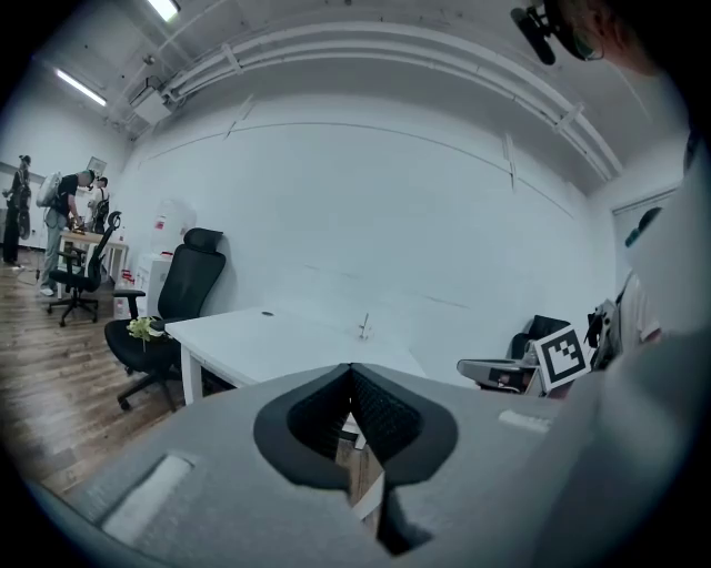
Question: From this vantage point, how far off is the spot at pixel [394, 344]?
Answer: 36.2 inches

Question: What's the depth of the spoon located at [363, 327] in this frame?
Answer: 32.4 inches

Question: the depth at the spot at pixel [237, 200]?
Answer: 40.5 inches

Question: What's the depth of the spot at pixel [243, 316] in this frame?
Answer: 27.5 inches

Question: Which one is farther, camera-wise: the spot at pixel [287, 301] or the spot at pixel [330, 333]?
Answer: the spot at pixel [287, 301]

Question: Depth estimate for the spot at pixel [261, 160], please.
Answer: 40.2 inches

